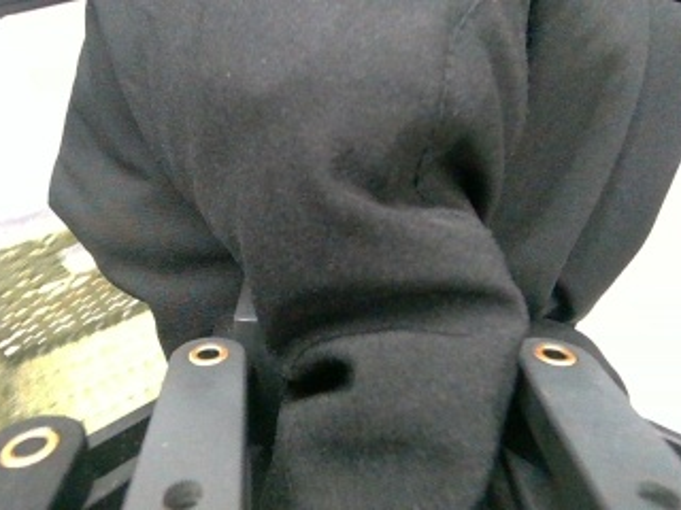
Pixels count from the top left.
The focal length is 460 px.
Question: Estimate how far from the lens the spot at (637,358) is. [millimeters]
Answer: roughly 355 mm

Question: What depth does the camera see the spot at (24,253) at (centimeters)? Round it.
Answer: roughly 32 cm

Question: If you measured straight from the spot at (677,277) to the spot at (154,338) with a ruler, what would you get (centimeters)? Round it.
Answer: roughly 42 cm

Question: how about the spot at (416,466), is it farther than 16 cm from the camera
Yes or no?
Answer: no

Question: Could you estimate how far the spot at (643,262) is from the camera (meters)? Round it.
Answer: roughly 0.37 m

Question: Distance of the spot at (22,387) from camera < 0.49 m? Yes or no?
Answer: yes

